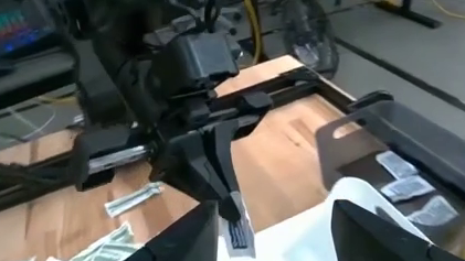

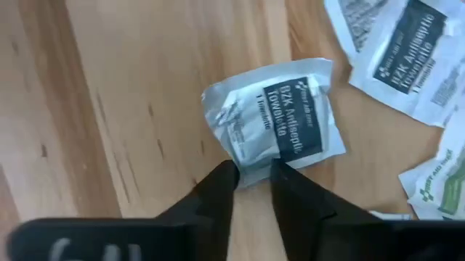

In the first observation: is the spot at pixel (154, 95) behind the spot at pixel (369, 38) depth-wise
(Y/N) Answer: N
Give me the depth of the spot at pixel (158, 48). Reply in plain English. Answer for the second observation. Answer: Its depth is about 79 millimetres.
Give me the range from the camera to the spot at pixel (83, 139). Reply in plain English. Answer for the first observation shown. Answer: It's about 234 millimetres away.
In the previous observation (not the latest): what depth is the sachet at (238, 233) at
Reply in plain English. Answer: Around 269 millimetres.
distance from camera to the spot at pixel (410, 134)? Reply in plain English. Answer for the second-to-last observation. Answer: The depth is 502 millimetres.
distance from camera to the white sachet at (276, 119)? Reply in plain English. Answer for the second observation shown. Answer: I'd say 92 millimetres.
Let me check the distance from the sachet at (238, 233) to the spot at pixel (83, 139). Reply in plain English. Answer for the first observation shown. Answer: Somewhere around 130 millimetres.
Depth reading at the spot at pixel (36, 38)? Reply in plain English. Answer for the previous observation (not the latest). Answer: Roughly 897 millimetres from the viewpoint.
